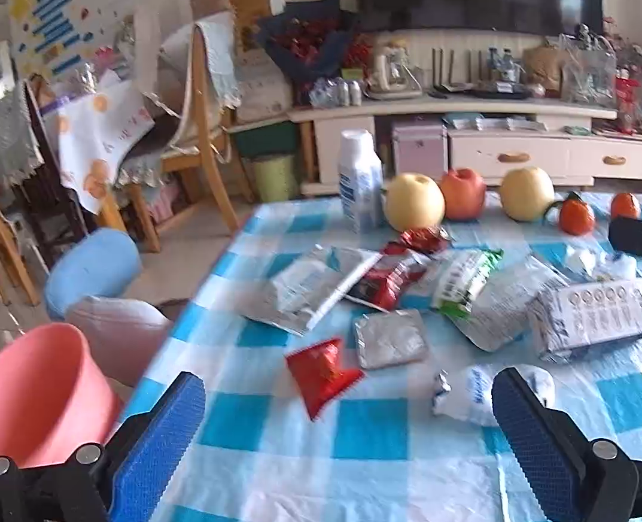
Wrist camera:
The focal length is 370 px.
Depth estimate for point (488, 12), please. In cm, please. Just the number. 125.8
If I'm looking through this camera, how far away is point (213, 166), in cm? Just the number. 138.3
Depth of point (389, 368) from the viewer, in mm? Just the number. 300
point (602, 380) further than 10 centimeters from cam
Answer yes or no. Yes.
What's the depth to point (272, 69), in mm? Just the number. 1485
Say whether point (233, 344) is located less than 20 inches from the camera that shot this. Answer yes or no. Yes.
